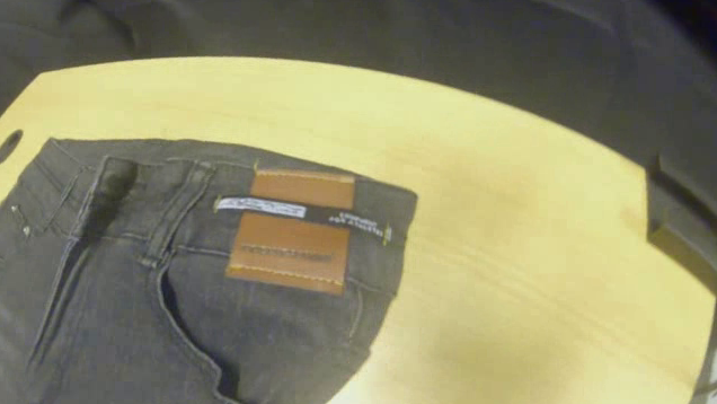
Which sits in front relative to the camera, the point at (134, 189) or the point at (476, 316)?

The point at (476, 316).

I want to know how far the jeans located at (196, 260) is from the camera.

0.150 m.

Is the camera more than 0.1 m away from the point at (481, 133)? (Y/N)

Y.

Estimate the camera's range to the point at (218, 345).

0.128 m.

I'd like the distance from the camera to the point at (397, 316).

0.139 m.

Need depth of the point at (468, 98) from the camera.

0.207 m.

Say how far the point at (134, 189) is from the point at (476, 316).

0.191 m.

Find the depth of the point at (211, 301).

0.139 m.

